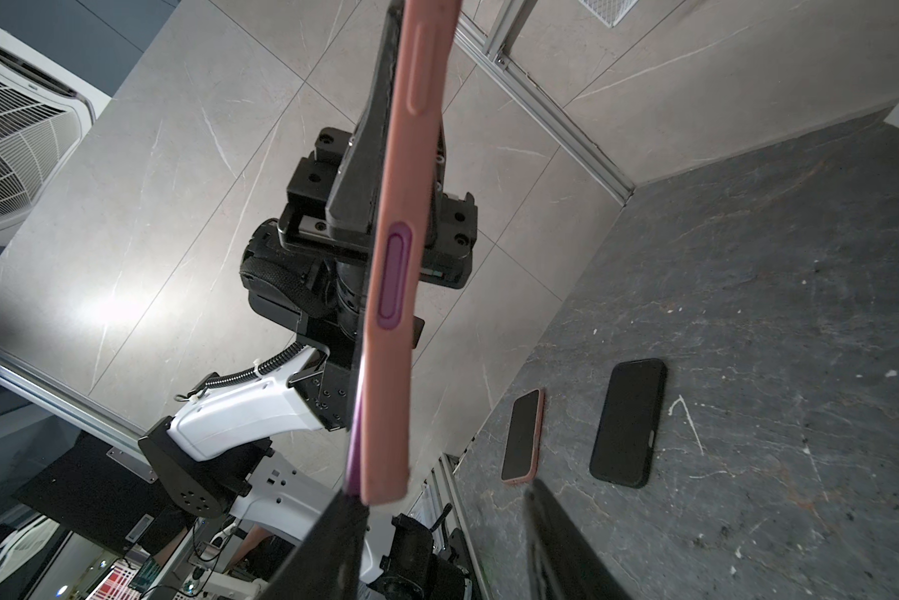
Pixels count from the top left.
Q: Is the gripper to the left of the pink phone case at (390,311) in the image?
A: No
